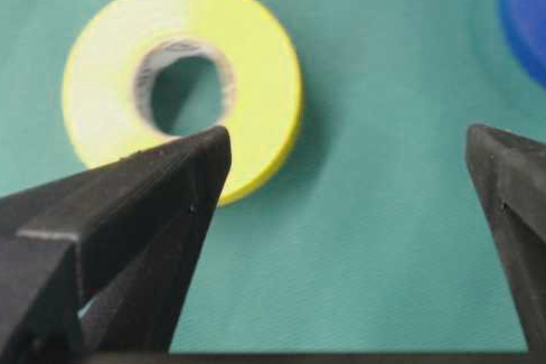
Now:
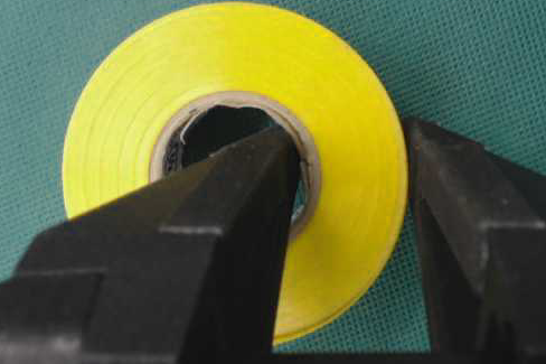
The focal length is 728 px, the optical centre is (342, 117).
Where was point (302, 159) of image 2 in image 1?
moved
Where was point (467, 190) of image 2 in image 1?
on the gripper
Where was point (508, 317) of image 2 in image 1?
on the gripper
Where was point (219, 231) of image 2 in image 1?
on the gripper
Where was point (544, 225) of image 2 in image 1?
on the gripper
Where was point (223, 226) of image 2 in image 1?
on the gripper
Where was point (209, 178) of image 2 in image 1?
on the gripper
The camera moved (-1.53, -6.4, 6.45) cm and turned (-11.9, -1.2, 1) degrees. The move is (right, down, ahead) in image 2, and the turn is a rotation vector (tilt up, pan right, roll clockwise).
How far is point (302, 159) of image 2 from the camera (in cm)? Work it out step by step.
Same point in image 1: it moved, so can't triangulate
Estimated depth: about 14.7 cm
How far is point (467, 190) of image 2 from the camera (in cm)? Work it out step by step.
Same point in image 1: it moves with the camera, so can't triangulate
Estimated depth: about 10.4 cm
